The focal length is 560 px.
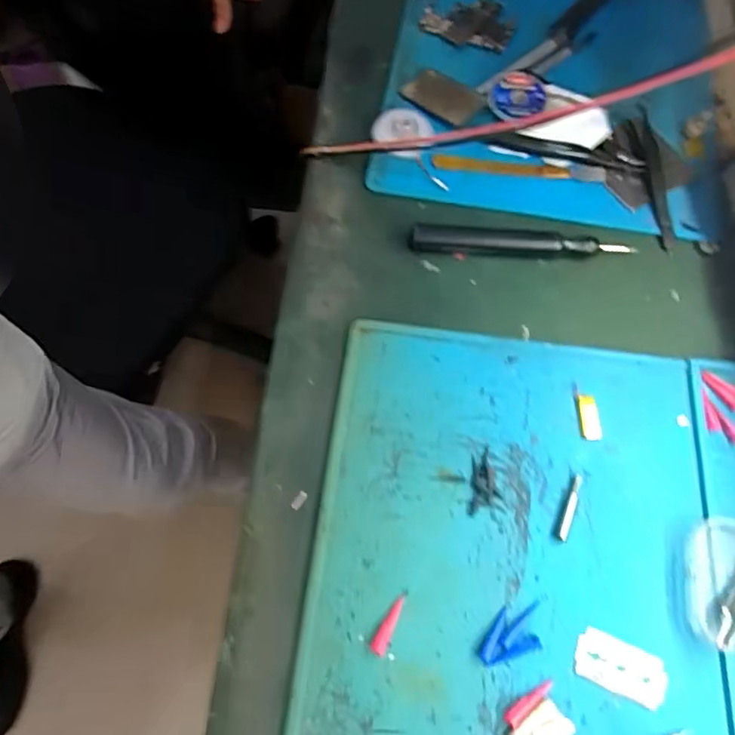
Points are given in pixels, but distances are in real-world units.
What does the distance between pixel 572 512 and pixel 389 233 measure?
209 millimetres

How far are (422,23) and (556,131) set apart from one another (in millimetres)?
150

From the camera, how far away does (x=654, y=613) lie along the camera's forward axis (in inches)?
11.11

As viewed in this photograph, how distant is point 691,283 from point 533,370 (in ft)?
0.417

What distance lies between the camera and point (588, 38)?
0.455 m

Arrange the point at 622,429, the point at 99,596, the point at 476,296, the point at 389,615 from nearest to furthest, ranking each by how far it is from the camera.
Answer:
the point at 389,615 < the point at 622,429 < the point at 476,296 < the point at 99,596

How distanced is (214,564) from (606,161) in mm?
930

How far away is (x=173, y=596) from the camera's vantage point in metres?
1.016

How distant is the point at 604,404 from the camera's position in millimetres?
331

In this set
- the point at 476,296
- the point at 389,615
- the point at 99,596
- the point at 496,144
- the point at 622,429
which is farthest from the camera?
the point at 99,596

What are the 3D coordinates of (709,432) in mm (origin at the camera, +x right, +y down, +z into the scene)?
(199, 37, 324)

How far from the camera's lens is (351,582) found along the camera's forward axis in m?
0.289

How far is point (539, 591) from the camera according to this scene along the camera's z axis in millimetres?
288

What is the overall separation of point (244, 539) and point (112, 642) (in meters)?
0.871

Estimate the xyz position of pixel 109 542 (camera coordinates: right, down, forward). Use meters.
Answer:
(-0.471, 0.319, 1.021)

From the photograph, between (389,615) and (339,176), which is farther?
(339,176)

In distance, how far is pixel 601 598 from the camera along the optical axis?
28.6 cm

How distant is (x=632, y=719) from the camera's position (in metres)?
0.264

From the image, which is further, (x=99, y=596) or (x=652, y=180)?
(x=99, y=596)

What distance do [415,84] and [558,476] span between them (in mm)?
311

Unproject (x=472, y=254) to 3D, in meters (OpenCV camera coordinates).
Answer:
(0.070, -0.075, 0.373)

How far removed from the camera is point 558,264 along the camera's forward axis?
1.220 ft
